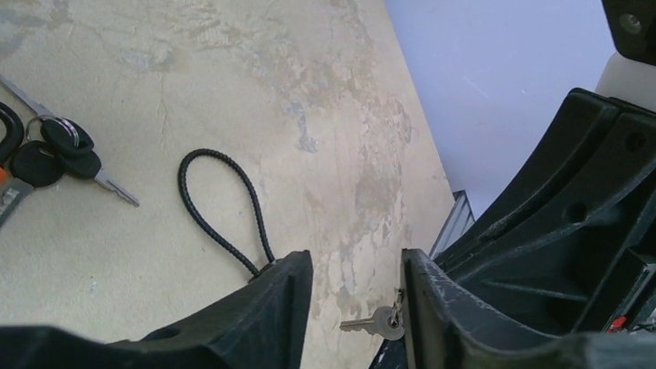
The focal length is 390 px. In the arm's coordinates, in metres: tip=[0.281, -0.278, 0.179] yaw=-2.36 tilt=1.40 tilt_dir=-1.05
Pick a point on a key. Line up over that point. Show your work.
Key: at (381, 324)
Spot straight below the gripper: (127, 296)
Gap right in the image ≈ 0.029 m
Gap up in the image ≈ -0.022 m
Image right, in the arm's axes = (cos(yaw), sin(yaw)) = (cos(-2.36), sin(-2.36)) = (-0.710, -0.704)
Image up, in the arm's axes = (-sin(yaw), cos(yaw)) = (0.704, -0.710)
Move = gap right * image right + gap up * image up = 0.029 * (-0.710, -0.704) + (-0.022) * (0.704, -0.710) = (-0.036, -0.005) m
New position = tip + move = (0.281, -0.278) + (-0.036, -0.005) = (0.245, -0.283) m
Distance to move = sqrt((-0.036)^2 + (-0.005)^2) = 0.036 m
Lined up already (within 0.02 m)? 0.036 >= 0.02, so no
